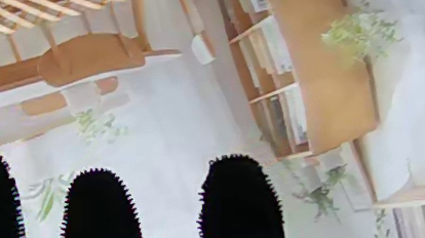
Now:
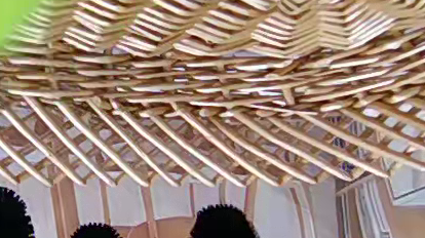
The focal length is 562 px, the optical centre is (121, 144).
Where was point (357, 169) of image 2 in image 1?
out of view
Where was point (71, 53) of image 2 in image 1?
out of view
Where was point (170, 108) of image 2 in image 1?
out of view
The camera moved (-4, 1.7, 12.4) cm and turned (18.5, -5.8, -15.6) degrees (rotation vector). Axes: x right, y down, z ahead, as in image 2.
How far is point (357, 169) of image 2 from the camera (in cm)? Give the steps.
In image 1: out of view, so can't triangulate
Depth by eye ≈ 25.6 cm
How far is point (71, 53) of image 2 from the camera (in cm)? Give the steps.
In image 1: out of view, so can't triangulate
Depth by eye ≈ 24.9 cm
